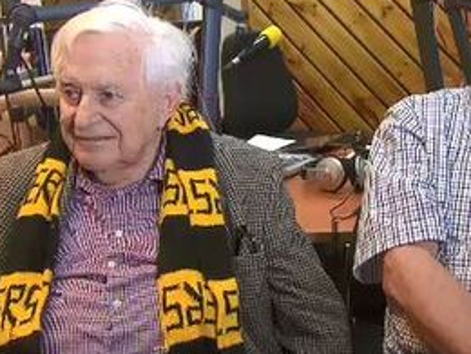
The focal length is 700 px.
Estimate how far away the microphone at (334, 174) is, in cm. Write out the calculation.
Edge pixels: (301, 175), (367, 169)
Physical span across the view ≈ 16.5 cm
Span in the image = √((367 - 301)² + (175 - 169)²) = 66 px
Depth = focal length · physical span / span in the image = 700 · 16.5 / 66 = 175.0 cm
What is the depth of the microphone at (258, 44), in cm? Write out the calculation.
Edge pixels: (223, 66), (284, 35)
Physical span across the view ≈ 22.1 cm
Span in the image = √((284 - 223)² + (66 - 35)²) = 68 px
Depth = focal length · physical span / span in the image = 700 · 22.1 / 68 = 227.5 cm
